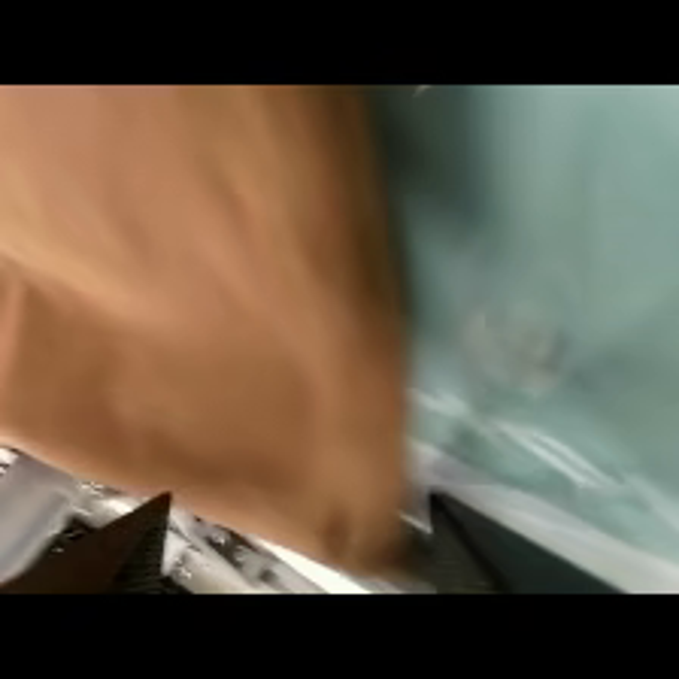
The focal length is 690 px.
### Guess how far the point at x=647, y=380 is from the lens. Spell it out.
One hundred twenty millimetres

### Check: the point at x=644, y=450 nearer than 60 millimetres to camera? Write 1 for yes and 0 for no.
0

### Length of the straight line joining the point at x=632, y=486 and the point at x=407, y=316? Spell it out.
Fifty-nine millimetres

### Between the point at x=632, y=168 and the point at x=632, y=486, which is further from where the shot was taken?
The point at x=632, y=486

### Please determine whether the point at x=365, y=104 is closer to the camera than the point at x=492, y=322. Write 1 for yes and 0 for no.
1

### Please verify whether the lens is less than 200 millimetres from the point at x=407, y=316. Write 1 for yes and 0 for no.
1

